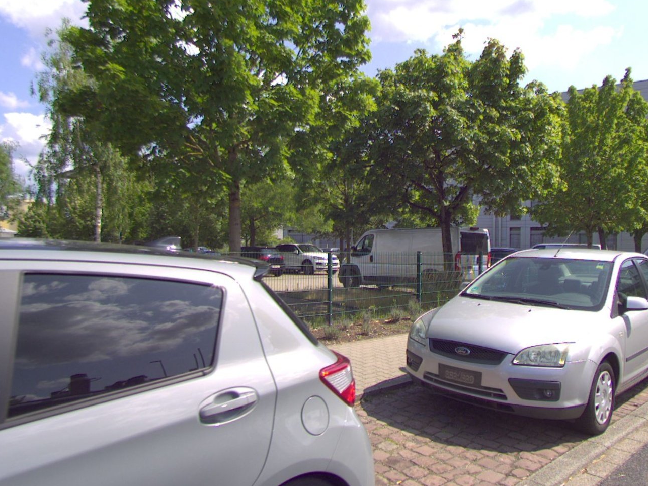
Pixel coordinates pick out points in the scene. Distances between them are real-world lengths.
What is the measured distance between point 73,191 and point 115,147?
1725cm

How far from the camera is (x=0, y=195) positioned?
3407 cm

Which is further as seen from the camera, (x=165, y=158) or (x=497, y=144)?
(x=497, y=144)

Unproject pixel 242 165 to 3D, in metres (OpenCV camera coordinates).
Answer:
(-1.15, -1.05, 7.11)

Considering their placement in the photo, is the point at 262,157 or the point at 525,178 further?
the point at 525,178

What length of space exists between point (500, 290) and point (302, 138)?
425cm

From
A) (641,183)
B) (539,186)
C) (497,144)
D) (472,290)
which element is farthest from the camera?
(641,183)

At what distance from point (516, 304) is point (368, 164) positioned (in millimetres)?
10221

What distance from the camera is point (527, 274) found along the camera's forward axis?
632 centimetres

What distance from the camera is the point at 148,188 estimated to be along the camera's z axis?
755cm

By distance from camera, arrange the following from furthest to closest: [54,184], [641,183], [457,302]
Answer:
[54,184] > [641,183] > [457,302]

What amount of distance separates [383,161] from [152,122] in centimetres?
645

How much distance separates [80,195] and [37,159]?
106 inches

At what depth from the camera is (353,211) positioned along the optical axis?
1393 cm

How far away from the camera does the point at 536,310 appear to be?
14.3 feet

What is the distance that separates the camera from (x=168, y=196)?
24.8 ft

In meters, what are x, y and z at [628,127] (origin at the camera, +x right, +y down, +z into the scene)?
(14.25, -5.21, 22.99)

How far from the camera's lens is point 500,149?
11.4 meters

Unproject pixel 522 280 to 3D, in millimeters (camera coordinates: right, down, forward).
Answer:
(2495, 458, 6185)

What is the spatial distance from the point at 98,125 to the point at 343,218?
25.4 ft

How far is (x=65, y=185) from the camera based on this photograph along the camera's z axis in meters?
22.9

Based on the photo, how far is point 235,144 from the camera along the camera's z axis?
823cm

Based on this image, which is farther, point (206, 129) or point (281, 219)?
point (281, 219)
